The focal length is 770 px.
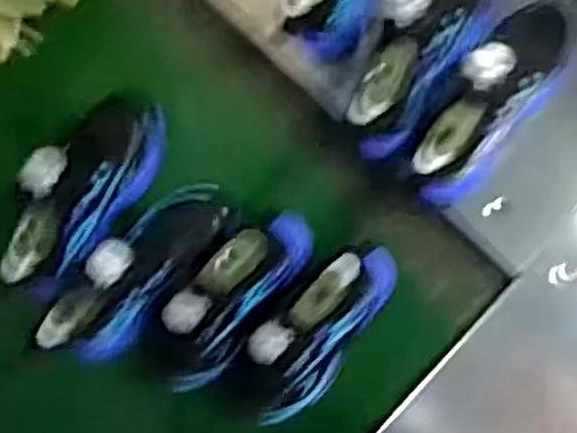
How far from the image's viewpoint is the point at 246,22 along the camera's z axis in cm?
85.2

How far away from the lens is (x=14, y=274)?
806 mm

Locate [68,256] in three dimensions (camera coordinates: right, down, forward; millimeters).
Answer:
(-202, 43, 832)

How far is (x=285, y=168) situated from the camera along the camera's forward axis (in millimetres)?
843

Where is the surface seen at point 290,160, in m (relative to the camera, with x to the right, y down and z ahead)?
(0.009, -0.056, 0.834)

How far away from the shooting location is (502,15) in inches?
28.50

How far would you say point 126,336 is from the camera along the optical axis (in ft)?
2.716

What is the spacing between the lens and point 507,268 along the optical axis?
28.66 inches

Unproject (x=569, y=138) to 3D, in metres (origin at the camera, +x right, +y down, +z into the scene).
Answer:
(0.275, -0.080, 0.728)

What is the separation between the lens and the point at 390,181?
79.5 centimetres

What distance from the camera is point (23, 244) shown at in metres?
0.802

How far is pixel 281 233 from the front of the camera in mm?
770
